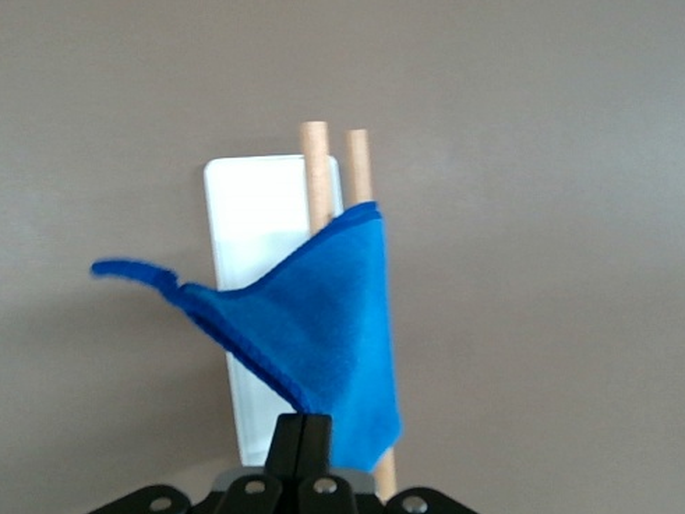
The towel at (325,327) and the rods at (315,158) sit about 0.127 m from each other.
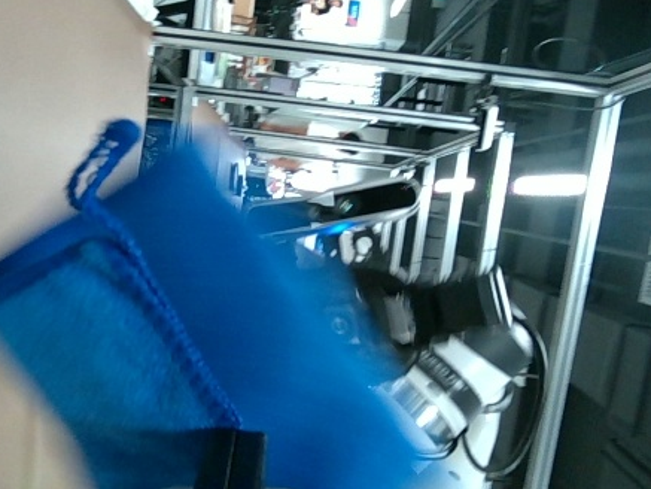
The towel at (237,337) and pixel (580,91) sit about 1.464 m from each other.
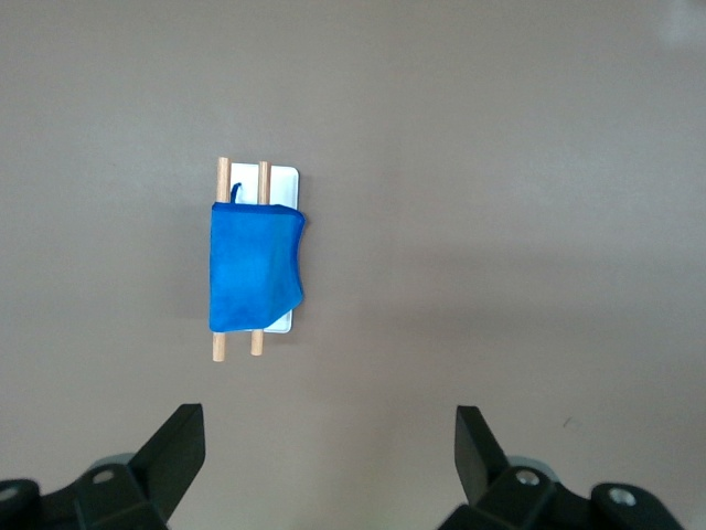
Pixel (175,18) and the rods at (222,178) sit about 0.276 m from each other.
